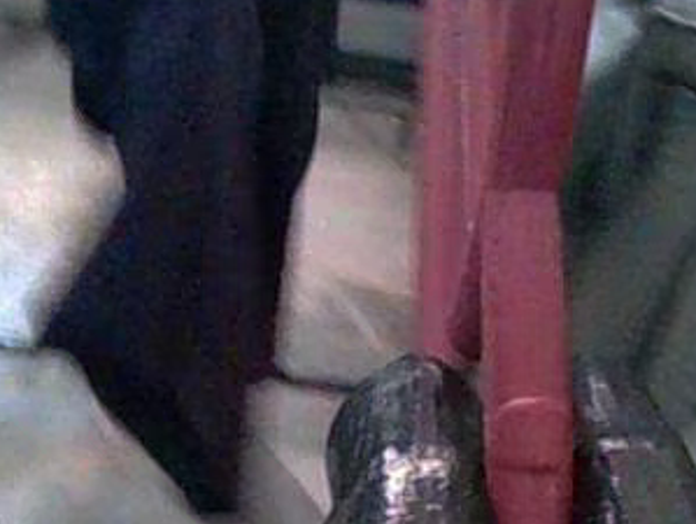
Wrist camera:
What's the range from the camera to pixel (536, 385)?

7.0 cm

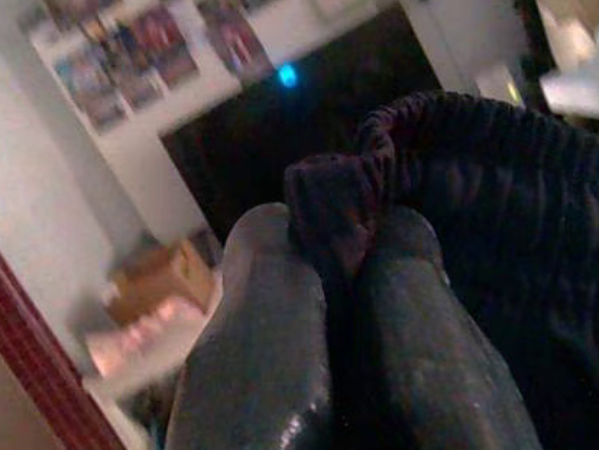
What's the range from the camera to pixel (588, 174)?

10.8 cm

